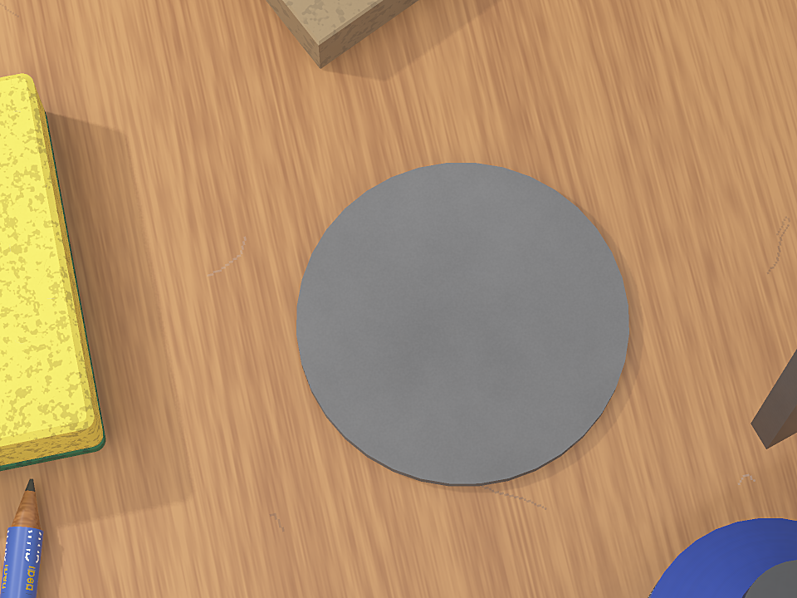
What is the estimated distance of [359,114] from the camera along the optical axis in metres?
0.782

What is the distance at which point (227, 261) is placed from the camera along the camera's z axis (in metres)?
0.769

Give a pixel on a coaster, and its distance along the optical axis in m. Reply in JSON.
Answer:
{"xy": [462, 324], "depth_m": 0.759}

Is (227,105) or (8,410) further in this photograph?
(227,105)

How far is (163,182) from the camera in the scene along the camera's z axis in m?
0.776

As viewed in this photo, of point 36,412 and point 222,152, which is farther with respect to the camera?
point 222,152

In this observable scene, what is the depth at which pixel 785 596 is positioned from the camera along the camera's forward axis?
0.588 meters

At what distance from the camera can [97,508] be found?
748mm

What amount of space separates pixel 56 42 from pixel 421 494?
185 millimetres

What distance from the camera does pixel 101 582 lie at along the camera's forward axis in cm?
74.2

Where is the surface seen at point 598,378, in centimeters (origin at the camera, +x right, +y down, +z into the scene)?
(6.1, 2.4, 75.5)

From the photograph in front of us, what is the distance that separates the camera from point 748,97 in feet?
2.571

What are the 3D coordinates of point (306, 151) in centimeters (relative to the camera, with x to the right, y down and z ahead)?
(-2.9, -4.6, 77.8)

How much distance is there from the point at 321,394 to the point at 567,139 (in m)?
0.112

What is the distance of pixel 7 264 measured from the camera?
28.88 inches

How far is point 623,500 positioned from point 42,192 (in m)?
0.196

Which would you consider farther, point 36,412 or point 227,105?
point 227,105
